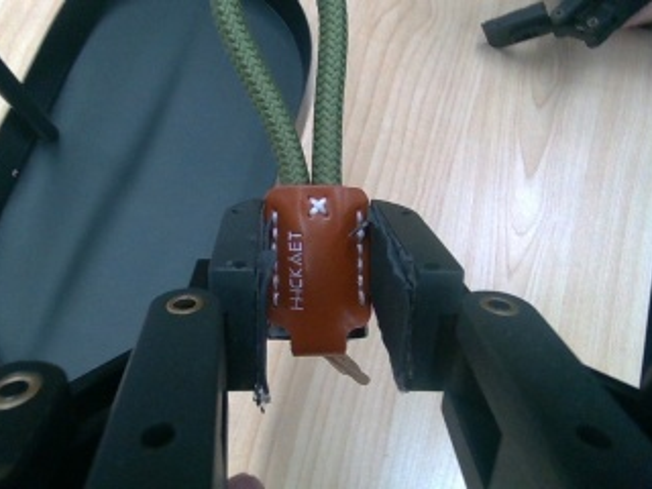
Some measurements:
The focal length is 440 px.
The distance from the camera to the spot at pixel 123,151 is 266 mm.
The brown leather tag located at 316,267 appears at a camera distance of 95 mm.
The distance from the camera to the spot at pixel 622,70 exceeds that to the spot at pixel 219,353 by 291 mm.
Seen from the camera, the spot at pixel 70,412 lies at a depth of 59 mm.
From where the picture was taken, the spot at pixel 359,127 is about 301 mm away.
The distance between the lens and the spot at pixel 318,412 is 260 mm.
